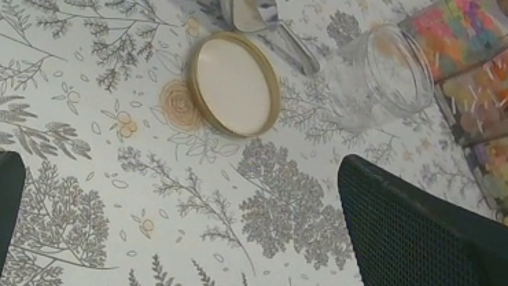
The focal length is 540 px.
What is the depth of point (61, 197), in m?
0.319
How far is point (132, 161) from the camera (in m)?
0.353
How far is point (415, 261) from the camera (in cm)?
10.1
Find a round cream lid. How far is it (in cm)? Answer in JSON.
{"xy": [234, 81], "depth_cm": 42.7}
